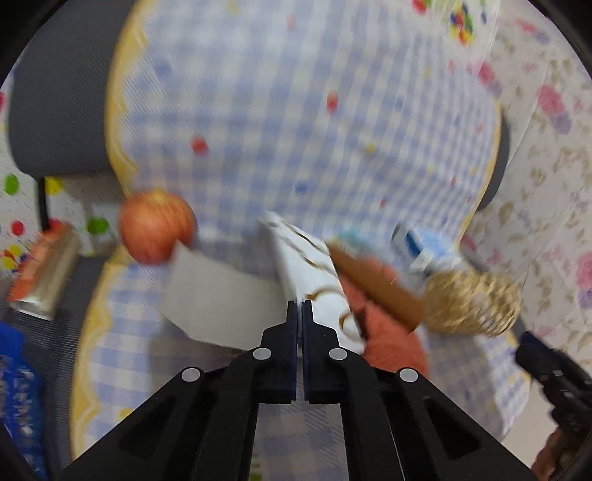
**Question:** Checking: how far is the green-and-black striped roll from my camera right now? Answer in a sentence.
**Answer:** There isn't a green-and-black striped roll in this view.

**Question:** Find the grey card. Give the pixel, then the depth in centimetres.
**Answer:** (214, 296), 14.1 centimeters

